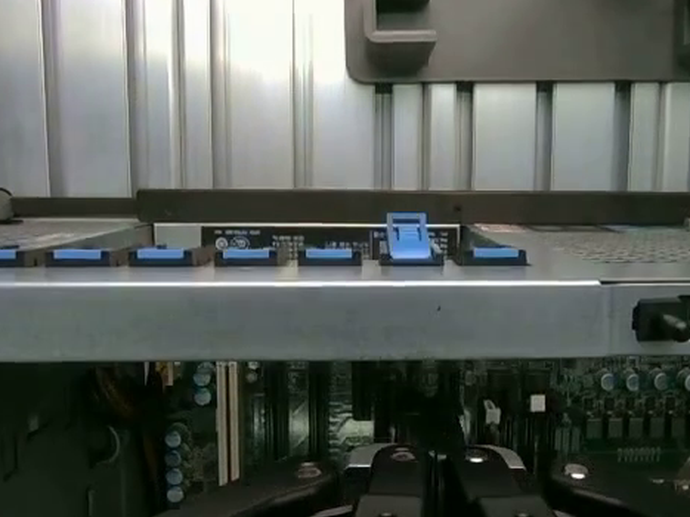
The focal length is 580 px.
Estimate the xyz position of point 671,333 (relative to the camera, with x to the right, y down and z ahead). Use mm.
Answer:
(67, 15, 114)

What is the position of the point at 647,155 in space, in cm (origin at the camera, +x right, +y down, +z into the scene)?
(15.4, -5.2, 28.2)

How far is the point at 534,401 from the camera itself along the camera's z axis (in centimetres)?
26.1

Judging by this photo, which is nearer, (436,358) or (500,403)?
(436,358)

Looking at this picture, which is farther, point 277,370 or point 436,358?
point 277,370

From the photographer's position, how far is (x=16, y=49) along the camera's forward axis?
0.289 meters

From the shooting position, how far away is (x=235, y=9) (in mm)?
282

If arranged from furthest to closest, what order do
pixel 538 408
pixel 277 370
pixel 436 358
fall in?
pixel 277 370
pixel 538 408
pixel 436 358

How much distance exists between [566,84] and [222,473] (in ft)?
0.820

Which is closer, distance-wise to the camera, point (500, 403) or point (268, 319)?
point (268, 319)

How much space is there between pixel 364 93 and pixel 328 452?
0.576 feet

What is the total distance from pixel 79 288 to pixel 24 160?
206 millimetres

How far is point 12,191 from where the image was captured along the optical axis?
29.7 centimetres

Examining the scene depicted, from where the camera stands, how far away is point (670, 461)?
0.278m

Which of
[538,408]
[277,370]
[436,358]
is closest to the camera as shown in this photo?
[436,358]

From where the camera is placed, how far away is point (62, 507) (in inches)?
8.47

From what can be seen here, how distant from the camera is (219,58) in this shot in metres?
0.286

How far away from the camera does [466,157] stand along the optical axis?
28.8 cm

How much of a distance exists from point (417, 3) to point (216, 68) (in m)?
0.102

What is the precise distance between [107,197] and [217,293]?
0.199 metres

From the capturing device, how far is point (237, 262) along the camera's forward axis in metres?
0.143

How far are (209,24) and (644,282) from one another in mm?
241

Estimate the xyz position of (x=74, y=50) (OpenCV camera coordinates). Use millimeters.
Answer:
(-131, -101, 288)
